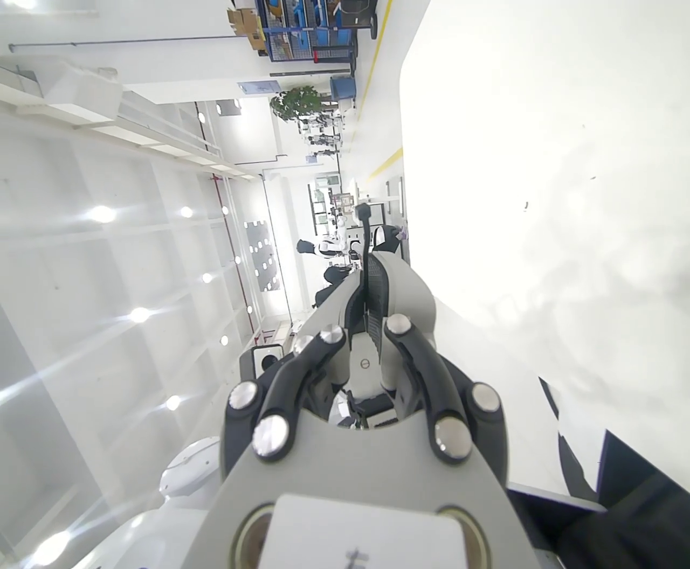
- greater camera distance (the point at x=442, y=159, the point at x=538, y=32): the point at x=442, y=159
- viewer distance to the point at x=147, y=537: 12.9 inches
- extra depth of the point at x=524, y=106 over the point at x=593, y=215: 2.2 inches
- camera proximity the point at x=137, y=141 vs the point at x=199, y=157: the point at x=137, y=141
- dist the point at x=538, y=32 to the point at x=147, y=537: 30.7 inches
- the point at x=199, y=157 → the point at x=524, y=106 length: 271.2 inches
